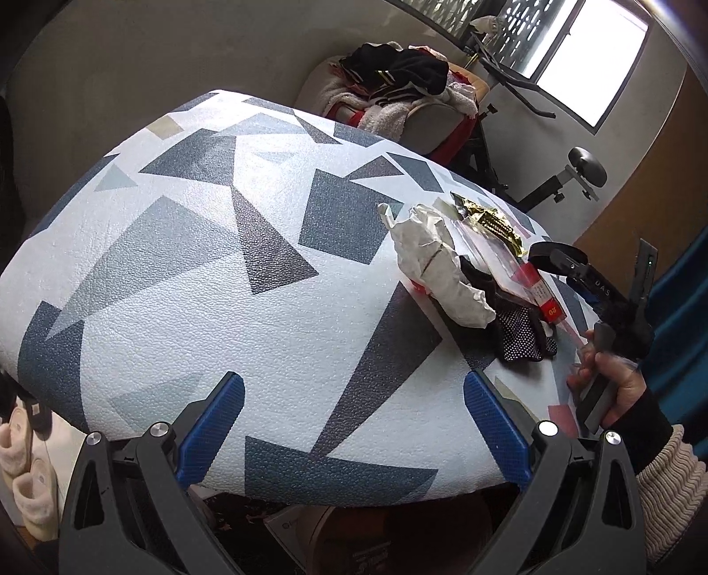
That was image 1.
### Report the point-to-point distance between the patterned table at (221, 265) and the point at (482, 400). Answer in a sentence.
As the crow flies, the patterned table at (221, 265) to the point at (482, 400) is 18.0 centimetres.

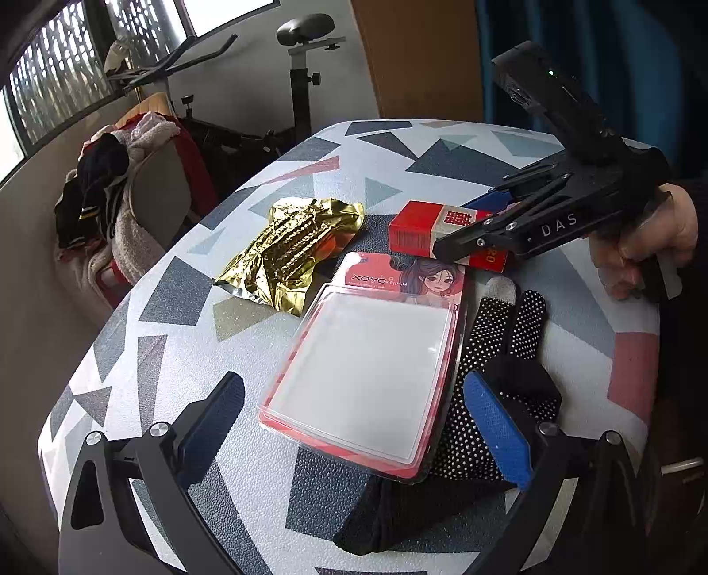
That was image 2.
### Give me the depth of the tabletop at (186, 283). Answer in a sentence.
The estimated depth of the tabletop at (186, 283) from the camera is 28.4 centimetres.

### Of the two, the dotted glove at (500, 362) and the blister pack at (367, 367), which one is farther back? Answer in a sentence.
Comparing the dotted glove at (500, 362) with the blister pack at (367, 367), the object at greater depth is the blister pack.

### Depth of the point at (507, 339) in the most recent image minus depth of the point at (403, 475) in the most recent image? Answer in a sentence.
From the camera, the point at (507, 339) in the most recent image is more distant than the point at (403, 475) in the most recent image by 3.9 centimetres.

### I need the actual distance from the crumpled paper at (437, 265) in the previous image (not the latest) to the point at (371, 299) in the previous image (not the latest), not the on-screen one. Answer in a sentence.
Taking depth into account, the crumpled paper at (437, 265) in the previous image (not the latest) and the point at (371, 299) in the previous image (not the latest) are 5.9 centimetres apart.

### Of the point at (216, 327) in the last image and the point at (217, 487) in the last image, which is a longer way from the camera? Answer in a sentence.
Of the point at (216, 327) in the last image and the point at (217, 487) in the last image, the one sitting further away is the point at (216, 327) in the last image.

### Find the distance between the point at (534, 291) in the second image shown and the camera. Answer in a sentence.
Measured from the camera, the point at (534, 291) in the second image shown is 16.2 centimetres away.

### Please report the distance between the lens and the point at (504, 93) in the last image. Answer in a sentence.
Measured from the camera, the point at (504, 93) in the last image is 44.7 centimetres away.

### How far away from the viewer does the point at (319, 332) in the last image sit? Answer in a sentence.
The camera is separated from the point at (319, 332) in the last image by 18.1 centimetres.

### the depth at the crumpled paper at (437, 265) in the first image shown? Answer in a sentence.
The crumpled paper at (437, 265) in the first image shown is at a depth of 18.0 centimetres.

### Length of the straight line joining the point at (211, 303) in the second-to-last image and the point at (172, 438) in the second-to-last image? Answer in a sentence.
The point at (211, 303) in the second-to-last image and the point at (172, 438) in the second-to-last image sit about 10.9 centimetres from each other.

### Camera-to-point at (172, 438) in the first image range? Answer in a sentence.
The depth of the point at (172, 438) in the first image is 6.3 centimetres.

